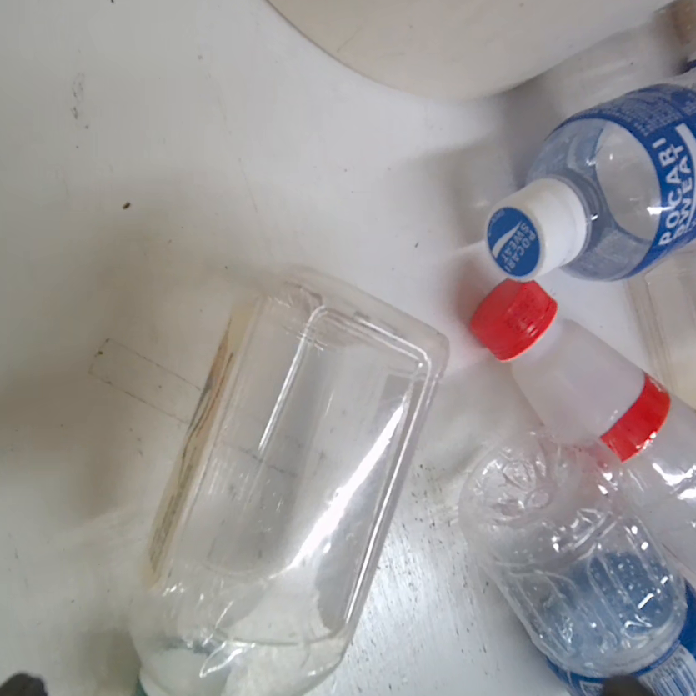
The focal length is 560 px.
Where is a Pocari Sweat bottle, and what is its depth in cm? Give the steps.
Pixel: (613, 618)
Edge pixels: (532, 639), (664, 559)
Size in pixels = √((664 - 532)² + (639 - 559)²) = 154 px
Actual size ≈ 5.4 cm
Depth = focal length × actual size / size in pixels = 560 × 5.4 / 154 = 19.6 cm
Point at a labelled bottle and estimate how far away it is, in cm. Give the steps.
Pixel: (685, 152)
Edge pixels: (621, 96), (689, 241)
Size in pixels = √((689 - 621)² + (241 - 96)²) = 160 px
Actual size ≈ 5.6 cm
Depth = focal length × actual size / size in pixels = 560 × 5.6 / 160 = 19.6 cm
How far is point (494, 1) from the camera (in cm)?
16.2
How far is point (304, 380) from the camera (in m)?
0.14
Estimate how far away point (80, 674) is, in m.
0.17
